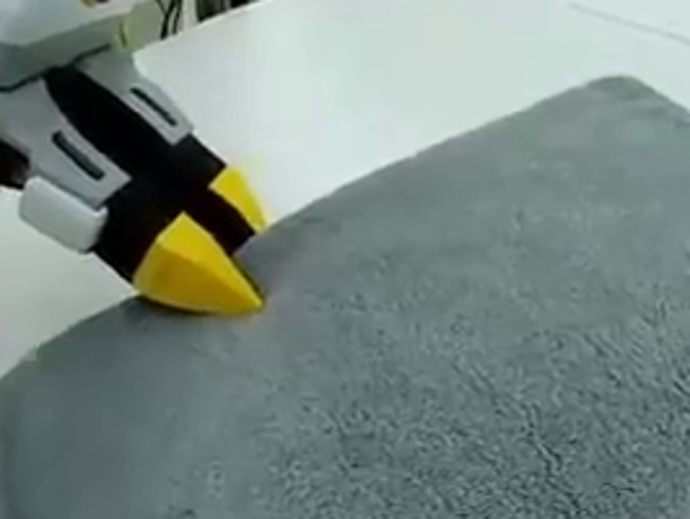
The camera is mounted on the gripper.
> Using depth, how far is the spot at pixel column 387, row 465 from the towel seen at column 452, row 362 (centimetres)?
~3.7 cm.
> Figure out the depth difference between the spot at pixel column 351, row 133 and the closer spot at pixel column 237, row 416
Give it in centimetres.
~16.0 cm.
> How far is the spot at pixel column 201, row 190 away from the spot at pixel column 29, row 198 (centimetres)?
~7.7 cm.
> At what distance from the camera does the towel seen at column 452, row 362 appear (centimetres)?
~15.5 cm.
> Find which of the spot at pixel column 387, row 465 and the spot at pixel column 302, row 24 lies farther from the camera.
The spot at pixel column 302, row 24.
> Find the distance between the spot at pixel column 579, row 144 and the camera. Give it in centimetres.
~23.2 cm.
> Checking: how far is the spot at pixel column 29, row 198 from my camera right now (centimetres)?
~16.4 cm.
